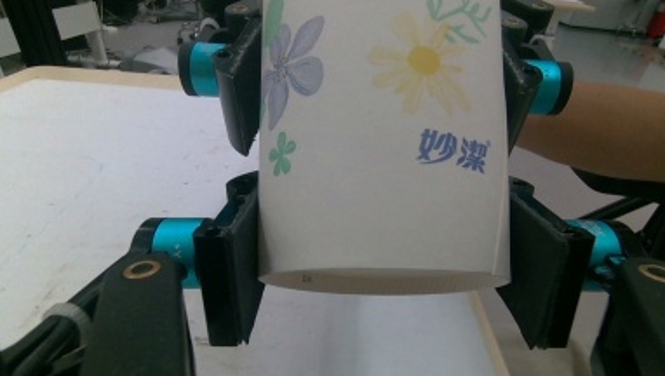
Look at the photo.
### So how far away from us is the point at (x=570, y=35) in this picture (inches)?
176.4 inches

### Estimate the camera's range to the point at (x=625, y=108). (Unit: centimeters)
29.0 centimeters

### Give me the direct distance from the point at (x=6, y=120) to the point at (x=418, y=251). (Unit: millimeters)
506 millimeters

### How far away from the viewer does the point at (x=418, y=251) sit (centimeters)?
6.0 centimeters

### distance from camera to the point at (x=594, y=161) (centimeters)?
30.6 centimeters

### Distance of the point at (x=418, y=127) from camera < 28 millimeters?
Nope

